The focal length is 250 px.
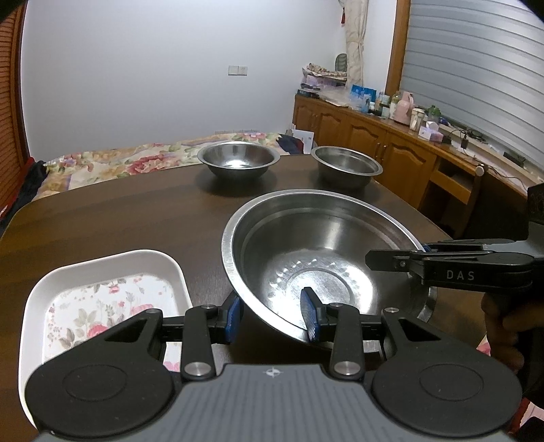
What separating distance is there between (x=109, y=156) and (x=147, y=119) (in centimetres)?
78.9

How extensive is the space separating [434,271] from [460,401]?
0.421 ft

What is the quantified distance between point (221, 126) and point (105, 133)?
1.006m

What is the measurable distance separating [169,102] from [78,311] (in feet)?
6.620

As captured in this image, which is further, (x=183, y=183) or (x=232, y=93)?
(x=232, y=93)

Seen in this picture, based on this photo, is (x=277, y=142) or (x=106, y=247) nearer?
(x=106, y=247)

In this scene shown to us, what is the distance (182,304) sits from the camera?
0.169m

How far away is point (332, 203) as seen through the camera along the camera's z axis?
0.238 m

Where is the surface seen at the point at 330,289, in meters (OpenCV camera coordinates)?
(0.048, 0.046, 0.212)

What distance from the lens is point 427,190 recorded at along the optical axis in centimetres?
117.6

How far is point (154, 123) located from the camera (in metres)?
1.723

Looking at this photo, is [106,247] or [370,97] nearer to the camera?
[106,247]

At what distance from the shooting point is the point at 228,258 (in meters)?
0.156

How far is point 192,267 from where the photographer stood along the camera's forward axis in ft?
0.768

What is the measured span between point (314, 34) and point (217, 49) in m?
0.911

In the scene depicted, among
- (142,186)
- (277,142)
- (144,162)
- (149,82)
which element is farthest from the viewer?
(149,82)

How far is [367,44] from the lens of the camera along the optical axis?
5.194ft

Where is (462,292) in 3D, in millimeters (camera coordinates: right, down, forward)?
(225, 67, 235)

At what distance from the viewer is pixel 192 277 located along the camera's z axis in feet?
0.735

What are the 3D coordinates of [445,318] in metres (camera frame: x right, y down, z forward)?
(0.174, 0.083, 0.206)

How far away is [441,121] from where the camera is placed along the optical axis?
49.87 inches

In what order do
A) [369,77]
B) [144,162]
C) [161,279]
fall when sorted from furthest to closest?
[369,77]
[144,162]
[161,279]
